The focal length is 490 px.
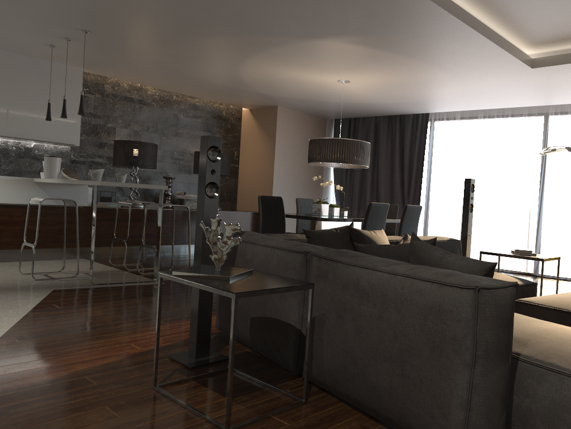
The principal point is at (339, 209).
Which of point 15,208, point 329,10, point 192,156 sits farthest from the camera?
point 192,156

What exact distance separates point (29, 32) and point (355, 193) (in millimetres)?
5538

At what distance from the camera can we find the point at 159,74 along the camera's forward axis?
659cm

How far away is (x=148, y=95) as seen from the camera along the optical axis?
7.58 m

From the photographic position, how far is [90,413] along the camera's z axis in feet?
6.74

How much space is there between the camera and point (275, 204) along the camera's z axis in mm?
5489

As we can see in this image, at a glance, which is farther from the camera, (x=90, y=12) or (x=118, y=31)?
(x=118, y=31)

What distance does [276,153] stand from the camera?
8.33m

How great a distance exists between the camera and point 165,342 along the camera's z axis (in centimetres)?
307

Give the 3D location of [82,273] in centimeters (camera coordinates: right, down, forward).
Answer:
(-278, 69, 530)

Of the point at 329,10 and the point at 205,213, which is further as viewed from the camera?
the point at 329,10

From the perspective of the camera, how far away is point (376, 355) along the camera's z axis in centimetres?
205

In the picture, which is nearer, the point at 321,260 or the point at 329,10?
the point at 321,260

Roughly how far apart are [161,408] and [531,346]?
160 cm

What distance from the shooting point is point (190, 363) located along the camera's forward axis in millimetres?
2678

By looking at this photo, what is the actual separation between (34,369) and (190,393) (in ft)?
2.84

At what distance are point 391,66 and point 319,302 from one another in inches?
150

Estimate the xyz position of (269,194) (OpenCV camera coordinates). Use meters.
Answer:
(-1.20, -0.25, 8.36)

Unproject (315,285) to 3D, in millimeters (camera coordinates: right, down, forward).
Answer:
(-121, 379, 2462)

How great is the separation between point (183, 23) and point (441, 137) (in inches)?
198

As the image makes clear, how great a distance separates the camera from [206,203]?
274 centimetres

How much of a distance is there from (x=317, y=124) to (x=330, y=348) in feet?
23.6

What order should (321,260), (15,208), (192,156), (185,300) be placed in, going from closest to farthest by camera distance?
(321,260), (185,300), (15,208), (192,156)
